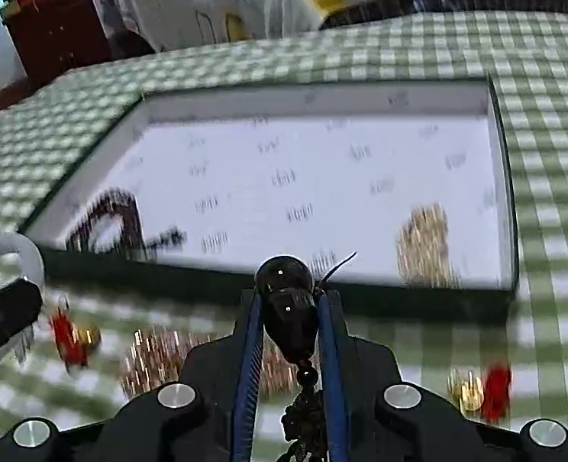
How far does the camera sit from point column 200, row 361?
9 cm

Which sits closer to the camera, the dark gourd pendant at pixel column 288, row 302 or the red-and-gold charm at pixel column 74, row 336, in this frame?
the dark gourd pendant

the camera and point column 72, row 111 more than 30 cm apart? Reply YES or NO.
YES

